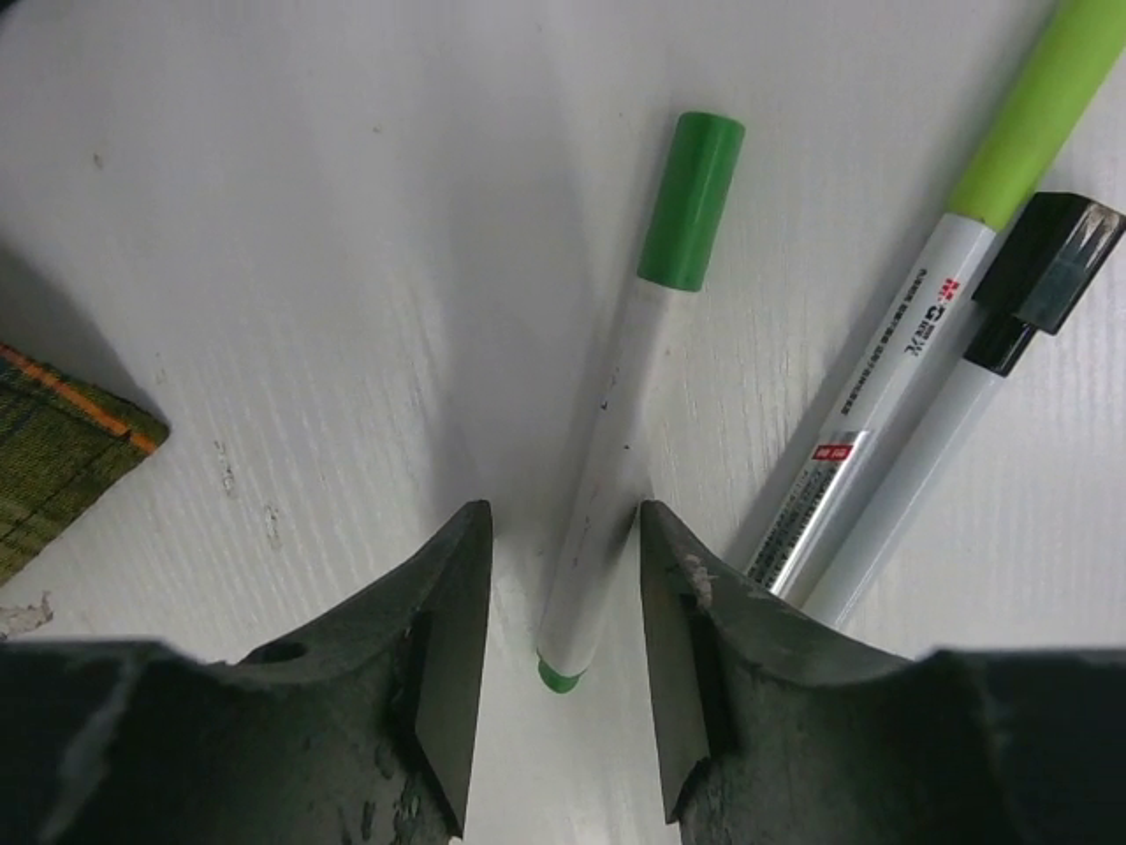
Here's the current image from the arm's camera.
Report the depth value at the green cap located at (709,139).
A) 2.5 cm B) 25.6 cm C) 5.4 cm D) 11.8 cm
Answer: D) 11.8 cm
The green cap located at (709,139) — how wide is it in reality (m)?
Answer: 0.012 m
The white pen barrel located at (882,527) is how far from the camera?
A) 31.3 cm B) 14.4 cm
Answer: B) 14.4 cm
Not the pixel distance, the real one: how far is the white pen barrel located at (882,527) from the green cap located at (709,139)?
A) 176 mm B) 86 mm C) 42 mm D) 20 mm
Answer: B) 86 mm
